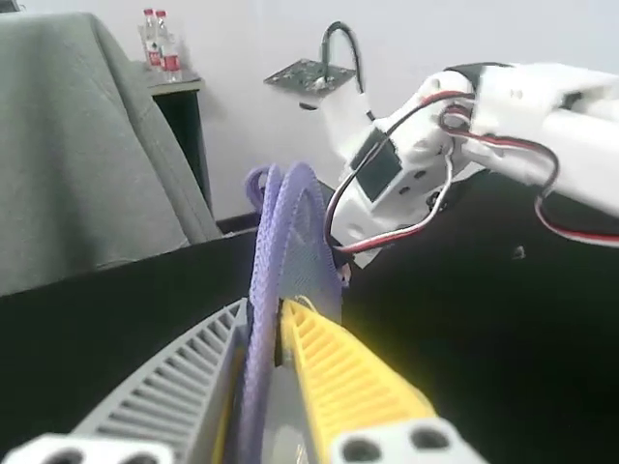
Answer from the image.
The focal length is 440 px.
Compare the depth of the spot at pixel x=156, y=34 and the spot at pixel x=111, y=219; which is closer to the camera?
the spot at pixel x=111, y=219

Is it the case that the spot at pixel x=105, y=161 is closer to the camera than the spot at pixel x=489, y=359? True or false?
false

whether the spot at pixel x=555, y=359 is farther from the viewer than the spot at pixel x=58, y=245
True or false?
false

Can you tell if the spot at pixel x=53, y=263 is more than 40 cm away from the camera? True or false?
true

